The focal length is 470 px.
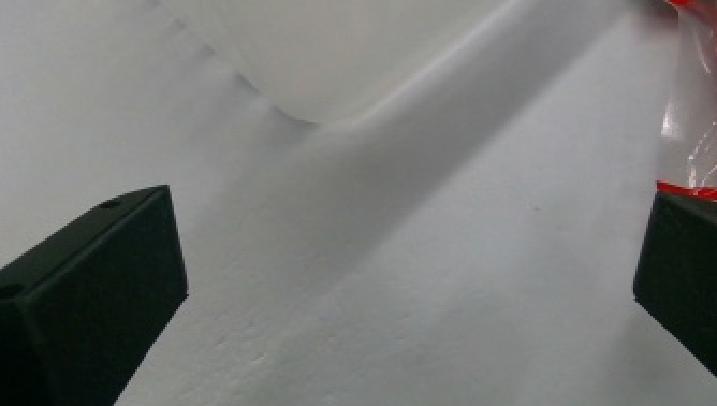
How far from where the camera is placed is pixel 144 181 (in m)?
0.17

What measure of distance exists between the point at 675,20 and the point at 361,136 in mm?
122

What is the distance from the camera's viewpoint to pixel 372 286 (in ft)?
0.43

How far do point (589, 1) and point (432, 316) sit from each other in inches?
5.39

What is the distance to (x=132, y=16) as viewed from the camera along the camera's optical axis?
21.5cm

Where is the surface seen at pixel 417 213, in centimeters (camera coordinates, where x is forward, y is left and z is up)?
(14.2, -1.8, -0.3)

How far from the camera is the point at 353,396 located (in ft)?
0.39

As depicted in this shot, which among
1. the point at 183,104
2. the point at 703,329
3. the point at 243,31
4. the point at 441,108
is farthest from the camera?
the point at 183,104

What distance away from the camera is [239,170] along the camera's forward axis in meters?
0.16

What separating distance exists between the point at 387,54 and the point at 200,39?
9.4 centimetres

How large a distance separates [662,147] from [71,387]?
15.9 cm

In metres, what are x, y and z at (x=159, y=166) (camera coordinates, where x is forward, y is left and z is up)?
(0.168, 0.070, 0.013)

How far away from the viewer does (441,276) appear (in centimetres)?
13.1

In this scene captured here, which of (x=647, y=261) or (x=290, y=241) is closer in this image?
(x=647, y=261)

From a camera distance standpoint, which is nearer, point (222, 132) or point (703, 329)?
point (703, 329)

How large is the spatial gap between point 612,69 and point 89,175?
0.19 metres

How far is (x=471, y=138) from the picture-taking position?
0.15 metres

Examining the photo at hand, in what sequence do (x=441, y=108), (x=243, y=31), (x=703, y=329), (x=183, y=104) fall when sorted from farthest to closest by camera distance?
(x=183, y=104) > (x=441, y=108) > (x=243, y=31) > (x=703, y=329)

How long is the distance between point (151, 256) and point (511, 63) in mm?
138

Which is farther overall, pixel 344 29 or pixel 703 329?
pixel 344 29

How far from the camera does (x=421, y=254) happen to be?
13.5 cm

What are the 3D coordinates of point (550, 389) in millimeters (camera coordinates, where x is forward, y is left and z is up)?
(112, -48, -46)

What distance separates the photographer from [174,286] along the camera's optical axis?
0.09 m
